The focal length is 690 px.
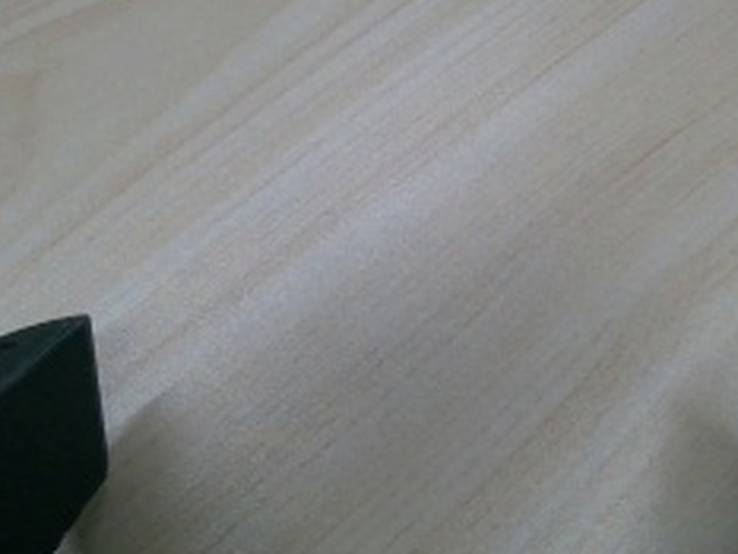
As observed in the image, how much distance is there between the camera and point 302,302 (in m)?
0.111

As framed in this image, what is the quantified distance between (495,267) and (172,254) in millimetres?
54

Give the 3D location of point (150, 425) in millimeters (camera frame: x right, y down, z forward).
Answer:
(-33, 22, 102)

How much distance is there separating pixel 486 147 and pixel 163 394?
70 mm

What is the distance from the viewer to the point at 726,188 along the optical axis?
4.80 inches

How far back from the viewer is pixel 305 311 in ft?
0.363

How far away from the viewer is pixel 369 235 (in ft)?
0.385

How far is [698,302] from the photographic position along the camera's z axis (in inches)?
4.38

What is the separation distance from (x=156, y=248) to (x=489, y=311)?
56 mm

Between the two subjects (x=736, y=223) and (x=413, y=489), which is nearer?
(x=413, y=489)

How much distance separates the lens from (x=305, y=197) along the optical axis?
0.121 meters

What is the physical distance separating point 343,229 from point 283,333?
0.84 inches

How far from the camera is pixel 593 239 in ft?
0.384

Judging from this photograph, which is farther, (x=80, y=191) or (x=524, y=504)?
(x=80, y=191)

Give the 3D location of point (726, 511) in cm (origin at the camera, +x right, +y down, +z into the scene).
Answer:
(5.1, 3.3, 9.6)

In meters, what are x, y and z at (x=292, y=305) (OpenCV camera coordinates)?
(-0.012, 0.005, 0.111)

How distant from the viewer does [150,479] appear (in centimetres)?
9.9

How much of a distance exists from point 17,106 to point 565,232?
0.104 meters

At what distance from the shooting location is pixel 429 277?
0.373 feet

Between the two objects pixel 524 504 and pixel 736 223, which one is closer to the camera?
pixel 524 504

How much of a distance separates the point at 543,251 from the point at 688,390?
0.103ft
